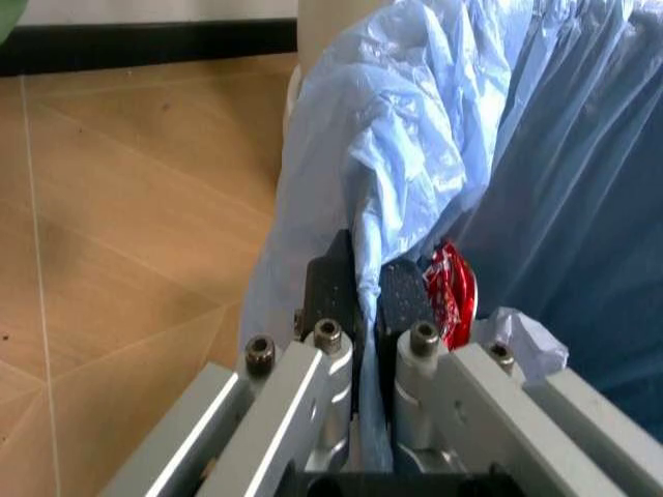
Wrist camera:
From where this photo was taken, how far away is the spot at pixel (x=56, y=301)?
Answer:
411 mm
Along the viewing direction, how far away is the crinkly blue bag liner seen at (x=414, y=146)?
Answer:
119 mm
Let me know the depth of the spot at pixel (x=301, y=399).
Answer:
73 mm
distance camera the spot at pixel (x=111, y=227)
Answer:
479 mm
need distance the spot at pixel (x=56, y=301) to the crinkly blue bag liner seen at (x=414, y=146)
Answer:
477 mm
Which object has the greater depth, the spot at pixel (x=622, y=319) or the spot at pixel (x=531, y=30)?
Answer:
the spot at pixel (x=622, y=319)
